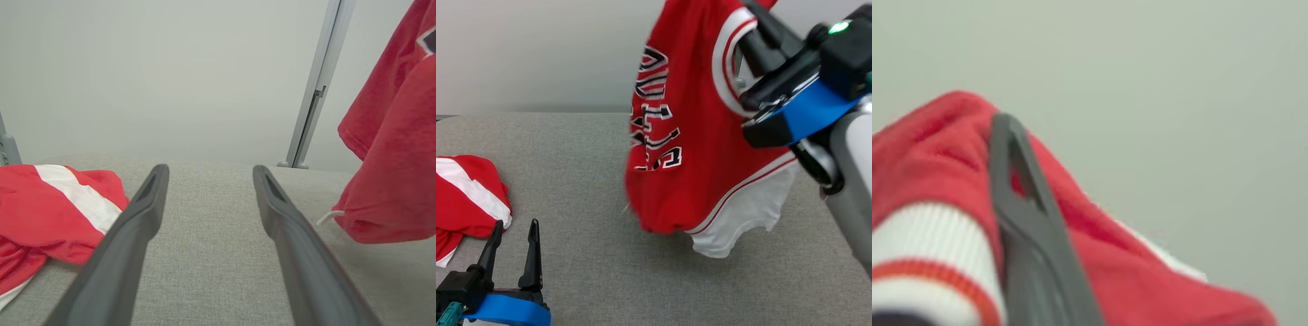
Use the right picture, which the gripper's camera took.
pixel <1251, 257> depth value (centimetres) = 62.9
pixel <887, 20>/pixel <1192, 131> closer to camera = pixel <1192, 131>
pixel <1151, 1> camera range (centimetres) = 68.8
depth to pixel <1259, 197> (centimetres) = 63.4
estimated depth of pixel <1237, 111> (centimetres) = 64.9
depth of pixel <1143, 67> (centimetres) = 68.7
